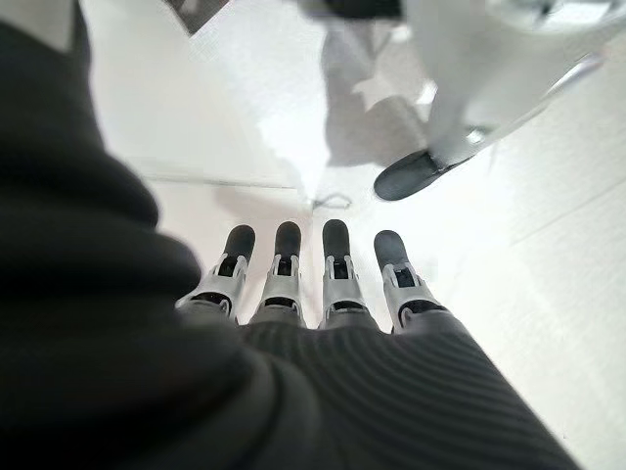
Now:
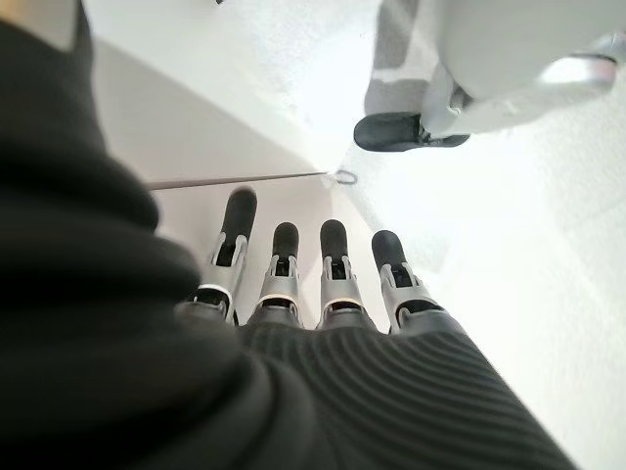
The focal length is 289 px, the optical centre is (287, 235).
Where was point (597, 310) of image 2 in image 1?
[549, 322]
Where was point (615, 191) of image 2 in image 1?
[558, 208]
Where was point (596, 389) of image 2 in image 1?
[555, 401]
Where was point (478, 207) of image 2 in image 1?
[433, 223]
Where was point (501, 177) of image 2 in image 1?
[452, 196]
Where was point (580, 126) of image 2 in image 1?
[521, 149]
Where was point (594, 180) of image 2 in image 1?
[537, 198]
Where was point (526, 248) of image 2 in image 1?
[478, 262]
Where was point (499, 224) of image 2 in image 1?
[452, 240]
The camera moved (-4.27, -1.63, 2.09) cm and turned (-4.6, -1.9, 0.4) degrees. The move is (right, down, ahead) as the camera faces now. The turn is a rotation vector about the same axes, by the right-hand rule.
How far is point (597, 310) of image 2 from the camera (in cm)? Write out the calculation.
Same point in image 1: (549, 322)
Lens distortion: too large to triangulate
Estimated depth ≈ 44.7 cm
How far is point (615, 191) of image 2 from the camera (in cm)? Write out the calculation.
Same point in image 1: (558, 208)
Lens distortion: too large to triangulate
Estimated depth ≈ 42.1 cm
